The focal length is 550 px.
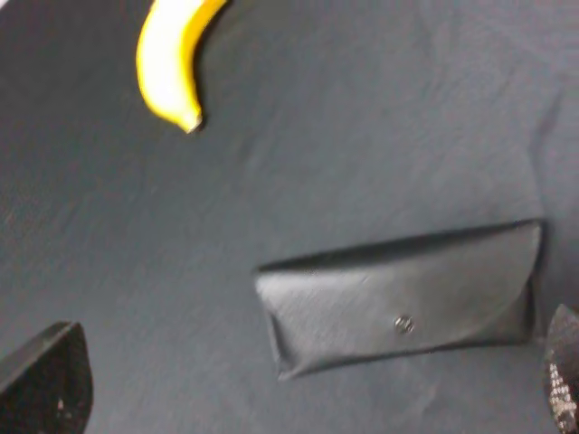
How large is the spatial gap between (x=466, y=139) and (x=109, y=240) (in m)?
0.266

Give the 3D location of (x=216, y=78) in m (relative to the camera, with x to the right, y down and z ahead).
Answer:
(-0.055, -0.105, 0.425)

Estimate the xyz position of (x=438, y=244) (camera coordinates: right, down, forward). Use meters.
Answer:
(0.091, 0.019, 0.336)

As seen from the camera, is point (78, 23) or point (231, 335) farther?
point (78, 23)

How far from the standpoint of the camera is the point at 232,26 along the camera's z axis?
1.419 feet

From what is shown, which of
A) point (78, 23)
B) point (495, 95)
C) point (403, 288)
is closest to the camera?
point (403, 288)

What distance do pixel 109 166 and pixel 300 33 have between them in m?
0.178

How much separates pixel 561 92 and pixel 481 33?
69 mm

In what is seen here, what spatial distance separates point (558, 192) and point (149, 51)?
0.998 feet

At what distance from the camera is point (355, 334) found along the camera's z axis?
33.6 centimetres

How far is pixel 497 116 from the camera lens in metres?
0.381

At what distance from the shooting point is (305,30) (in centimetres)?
42.2

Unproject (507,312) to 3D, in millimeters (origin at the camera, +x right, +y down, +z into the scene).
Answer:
(131, 59, 331)

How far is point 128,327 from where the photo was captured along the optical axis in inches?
15.44

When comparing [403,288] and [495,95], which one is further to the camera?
[495,95]

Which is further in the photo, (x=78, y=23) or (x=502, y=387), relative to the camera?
(x=78, y=23)

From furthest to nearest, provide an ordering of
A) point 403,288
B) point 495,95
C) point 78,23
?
point 78,23 → point 495,95 → point 403,288

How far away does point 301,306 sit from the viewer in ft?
1.119

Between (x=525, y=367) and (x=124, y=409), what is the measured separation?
0.863 feet

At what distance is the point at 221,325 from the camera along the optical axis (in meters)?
0.381

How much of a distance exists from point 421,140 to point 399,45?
0.247ft

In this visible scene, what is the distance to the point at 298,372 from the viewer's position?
365 millimetres

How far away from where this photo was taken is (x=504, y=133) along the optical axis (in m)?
0.377
